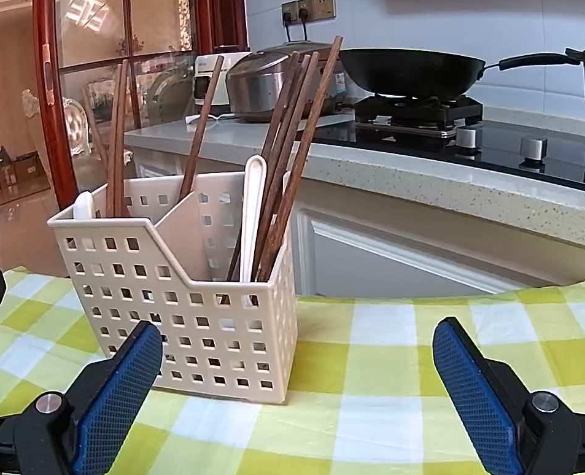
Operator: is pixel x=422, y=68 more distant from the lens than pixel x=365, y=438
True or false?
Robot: true
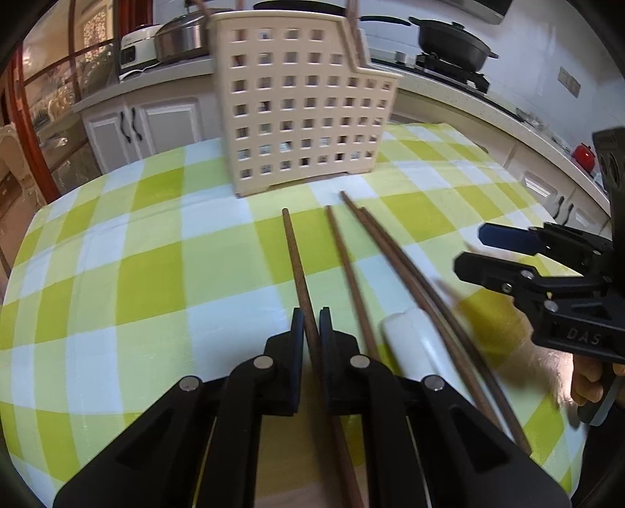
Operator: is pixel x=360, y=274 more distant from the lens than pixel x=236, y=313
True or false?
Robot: true
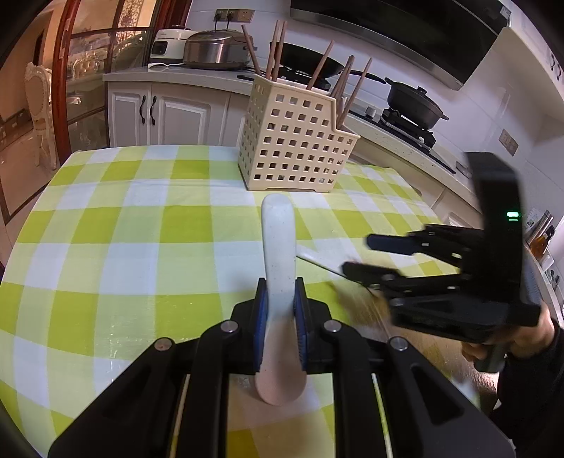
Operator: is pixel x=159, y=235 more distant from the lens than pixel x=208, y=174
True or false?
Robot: false
